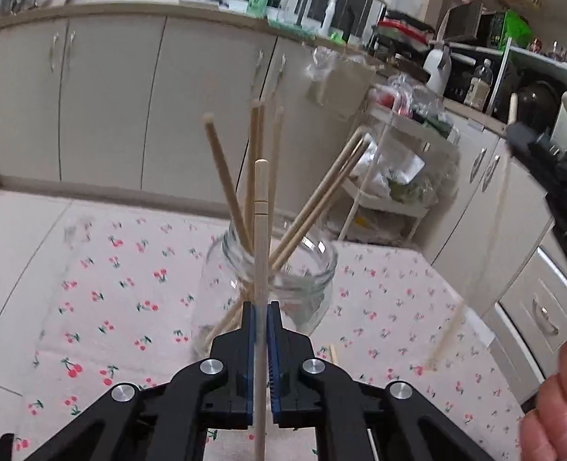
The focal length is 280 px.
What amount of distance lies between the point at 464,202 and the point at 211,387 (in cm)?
110.4

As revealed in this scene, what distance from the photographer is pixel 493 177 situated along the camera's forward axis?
790 millimetres

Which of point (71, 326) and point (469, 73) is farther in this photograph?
point (469, 73)

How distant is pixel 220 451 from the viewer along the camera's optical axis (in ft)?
0.496

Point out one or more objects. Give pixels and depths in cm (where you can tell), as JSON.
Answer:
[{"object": "cherry-print cloth", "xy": [129, 280], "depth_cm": 24.7}, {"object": "pale chopstick", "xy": [260, 233]}, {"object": "glass jar", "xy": [304, 280]}]

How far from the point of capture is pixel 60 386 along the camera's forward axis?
0.444 feet

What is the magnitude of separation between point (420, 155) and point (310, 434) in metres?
0.970

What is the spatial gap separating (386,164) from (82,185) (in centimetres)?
118.4

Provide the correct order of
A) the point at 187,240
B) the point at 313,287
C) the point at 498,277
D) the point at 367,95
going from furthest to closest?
the point at 367,95 → the point at 498,277 → the point at 187,240 → the point at 313,287

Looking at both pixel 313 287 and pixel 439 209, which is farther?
pixel 439 209

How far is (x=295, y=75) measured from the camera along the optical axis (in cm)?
89.1

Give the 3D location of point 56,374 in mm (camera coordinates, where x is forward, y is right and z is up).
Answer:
(141, -166, -108)

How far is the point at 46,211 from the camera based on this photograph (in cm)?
85.3

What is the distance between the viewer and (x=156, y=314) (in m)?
0.230

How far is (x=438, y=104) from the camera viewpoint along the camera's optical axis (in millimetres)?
873

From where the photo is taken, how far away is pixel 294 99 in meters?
0.938

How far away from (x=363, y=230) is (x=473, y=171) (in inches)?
19.89

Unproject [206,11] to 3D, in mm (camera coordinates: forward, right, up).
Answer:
(715, -233, 733)
